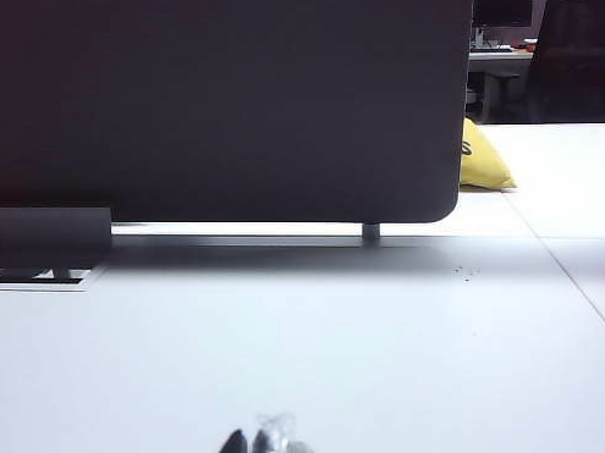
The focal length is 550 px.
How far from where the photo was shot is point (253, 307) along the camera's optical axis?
1.767 feet

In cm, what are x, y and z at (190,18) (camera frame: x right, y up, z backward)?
(-12.1, 22.3, -59.5)

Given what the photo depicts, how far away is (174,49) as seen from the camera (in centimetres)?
60.7

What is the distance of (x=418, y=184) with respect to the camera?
0.65m

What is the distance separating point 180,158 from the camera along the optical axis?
652 millimetres

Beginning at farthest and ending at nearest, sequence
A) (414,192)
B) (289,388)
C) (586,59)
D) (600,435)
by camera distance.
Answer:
(586,59), (414,192), (289,388), (600,435)

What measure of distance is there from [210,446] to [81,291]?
0.928 ft

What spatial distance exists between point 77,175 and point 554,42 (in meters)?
2.87

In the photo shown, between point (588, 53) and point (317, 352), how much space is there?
9.899 ft

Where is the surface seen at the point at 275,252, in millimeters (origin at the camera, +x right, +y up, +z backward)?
(-32, -31, -663)

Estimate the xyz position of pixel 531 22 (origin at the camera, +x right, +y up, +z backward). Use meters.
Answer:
(1.534, 1.370, -3.725)

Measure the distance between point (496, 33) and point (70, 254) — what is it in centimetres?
391.1

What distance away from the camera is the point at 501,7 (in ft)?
12.06

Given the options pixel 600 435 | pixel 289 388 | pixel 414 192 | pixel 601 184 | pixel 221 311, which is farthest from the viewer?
pixel 601 184

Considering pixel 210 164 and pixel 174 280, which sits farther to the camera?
pixel 210 164

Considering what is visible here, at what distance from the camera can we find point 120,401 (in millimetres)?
412

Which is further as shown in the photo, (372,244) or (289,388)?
(372,244)

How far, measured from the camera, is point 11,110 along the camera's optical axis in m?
0.65

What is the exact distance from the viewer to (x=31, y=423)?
392 millimetres

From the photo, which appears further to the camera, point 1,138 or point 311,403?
point 1,138

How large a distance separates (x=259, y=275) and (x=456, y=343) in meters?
0.23

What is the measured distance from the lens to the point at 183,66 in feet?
2.01

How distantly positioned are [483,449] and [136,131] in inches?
19.31
